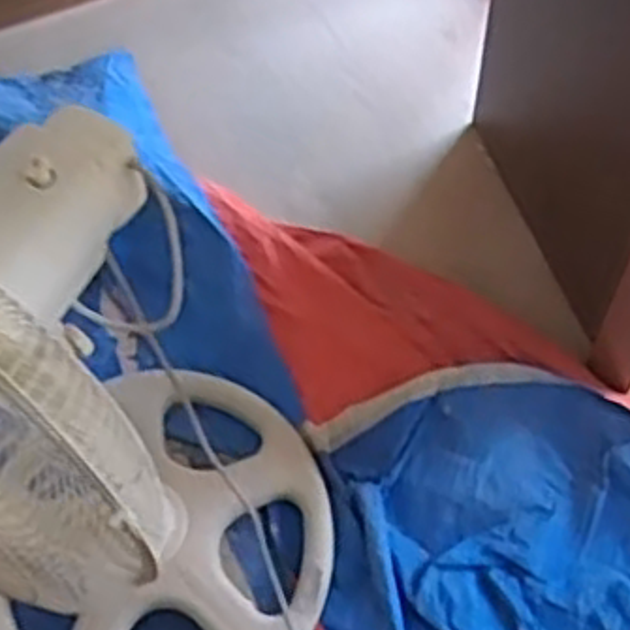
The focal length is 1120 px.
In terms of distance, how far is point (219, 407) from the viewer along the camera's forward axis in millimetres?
1435

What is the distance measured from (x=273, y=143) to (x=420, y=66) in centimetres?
26.5

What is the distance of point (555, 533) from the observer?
135.4 cm

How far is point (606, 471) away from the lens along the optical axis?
1344 mm

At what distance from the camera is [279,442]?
142.3 centimetres

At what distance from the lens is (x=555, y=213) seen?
1678 millimetres

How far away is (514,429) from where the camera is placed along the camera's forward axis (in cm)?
137.7

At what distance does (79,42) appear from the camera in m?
1.733

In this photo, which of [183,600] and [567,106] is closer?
[183,600]

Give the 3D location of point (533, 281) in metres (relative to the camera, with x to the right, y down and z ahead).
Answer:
(0.306, -0.050, 1.585)

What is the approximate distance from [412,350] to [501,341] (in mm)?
116

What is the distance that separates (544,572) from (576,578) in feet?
0.117

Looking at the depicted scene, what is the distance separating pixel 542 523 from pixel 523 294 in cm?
34.3

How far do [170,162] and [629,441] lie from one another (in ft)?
2.280

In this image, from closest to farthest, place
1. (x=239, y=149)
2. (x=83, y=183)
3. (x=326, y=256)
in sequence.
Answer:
(x=83, y=183) → (x=326, y=256) → (x=239, y=149)

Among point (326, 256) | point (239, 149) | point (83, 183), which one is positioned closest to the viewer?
point (83, 183)

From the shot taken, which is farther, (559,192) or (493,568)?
(559,192)

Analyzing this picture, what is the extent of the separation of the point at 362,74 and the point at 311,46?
9.4 cm

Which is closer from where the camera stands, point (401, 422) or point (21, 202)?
point (21, 202)

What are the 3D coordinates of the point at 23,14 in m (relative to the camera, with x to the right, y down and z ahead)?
(-0.452, -0.465, 1.687)

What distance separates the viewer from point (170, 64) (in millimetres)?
1707

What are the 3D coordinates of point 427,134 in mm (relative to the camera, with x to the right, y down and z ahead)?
(176, -281, 1723)

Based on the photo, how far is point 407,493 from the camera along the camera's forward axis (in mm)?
1379
